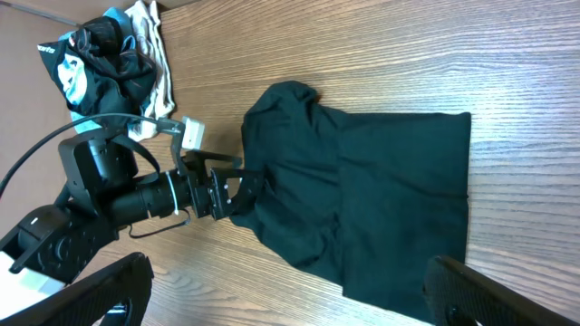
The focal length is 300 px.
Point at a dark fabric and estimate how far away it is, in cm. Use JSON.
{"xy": [120, 71], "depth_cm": 52.5}
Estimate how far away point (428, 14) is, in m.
0.358
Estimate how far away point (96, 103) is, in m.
0.558
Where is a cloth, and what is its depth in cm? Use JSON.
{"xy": [158, 108], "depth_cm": 57.2}
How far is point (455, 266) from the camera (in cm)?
8.1
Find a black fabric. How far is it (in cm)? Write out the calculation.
Location: (359, 213)
Edge pixels: (336, 283), (367, 114)
Apparent span = √((367 - 336)² + (283 - 114)²) = 172 px
Actual span ≈ 23.6 cm
Depth = focal length × actual span / apparent span = 300 × 23.6 / 172 = 41.2 cm
